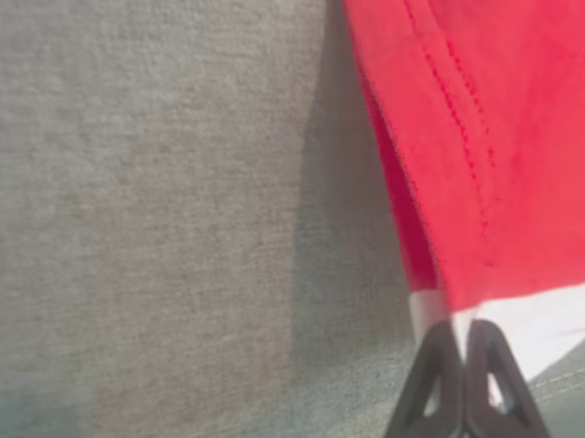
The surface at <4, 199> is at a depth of 125 mm.
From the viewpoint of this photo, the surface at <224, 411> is 140 mm away.
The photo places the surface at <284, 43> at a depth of 145 mm.
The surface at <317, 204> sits 148 mm from the camera.
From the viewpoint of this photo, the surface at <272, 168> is 144 mm away.
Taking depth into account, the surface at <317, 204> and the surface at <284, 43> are 38 mm apart.
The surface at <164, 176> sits 135 mm from the camera.
